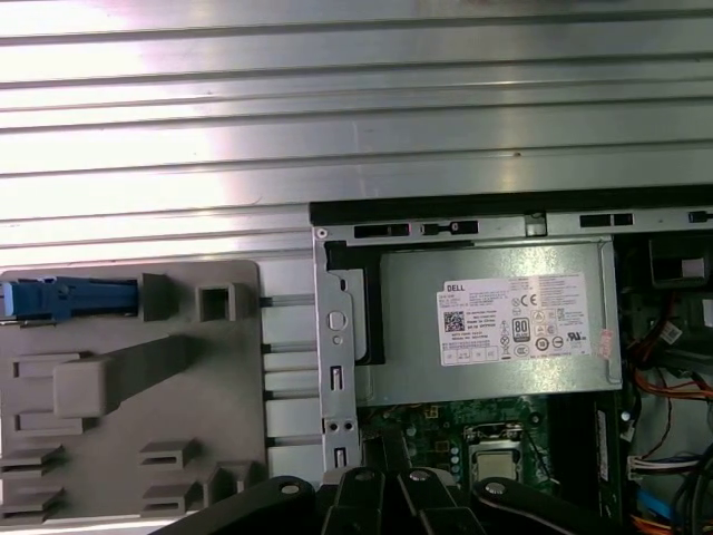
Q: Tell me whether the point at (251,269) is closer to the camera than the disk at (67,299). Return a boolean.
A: false
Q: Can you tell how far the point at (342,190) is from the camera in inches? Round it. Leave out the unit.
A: 15
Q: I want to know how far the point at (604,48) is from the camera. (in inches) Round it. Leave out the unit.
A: 15
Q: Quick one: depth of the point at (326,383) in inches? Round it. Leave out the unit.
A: 8
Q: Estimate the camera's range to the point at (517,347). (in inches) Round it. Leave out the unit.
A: 9
